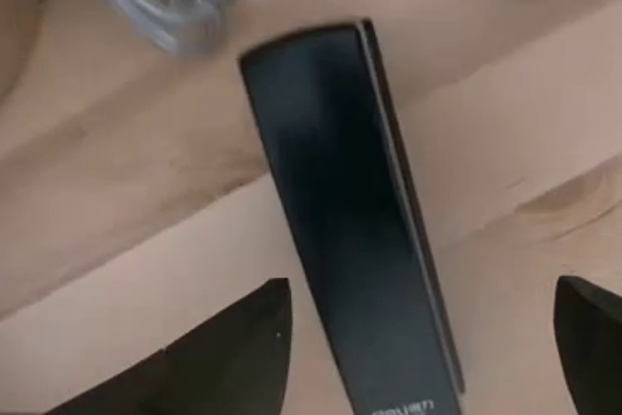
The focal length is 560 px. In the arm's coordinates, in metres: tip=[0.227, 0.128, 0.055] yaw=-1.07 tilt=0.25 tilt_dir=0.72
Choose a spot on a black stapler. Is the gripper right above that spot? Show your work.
Black stapler: pixel (352, 228)
Going straight down, the gripper lands at: (425, 275)
Gap right in the picture ~ -0.017 m
Gap up in the picture ~ 0.012 m
Picture right, in the arm's axes = (cos(yaw), sin(yaw)) = (cos(-1.07), sin(-1.07)) = (0.480, -0.877)
Picture up, in the arm's axes = (-sin(yaw), cos(yaw)) = (0.877, 0.480)
Move = gap right * picture right + gap up * picture up = -0.017 * (0.480, -0.877) + 0.012 * (0.877, 0.480) = (0.002, 0.021) m
Goal = tip + move = (0.227, 0.128) + (0.002, 0.021) = (0.229, 0.149) m
Distance to move = sqrt(0.002**2 + 0.021**2) = 0.021 m
Lined up (within 0.02 m)? 0.021 >= 0.02, so no
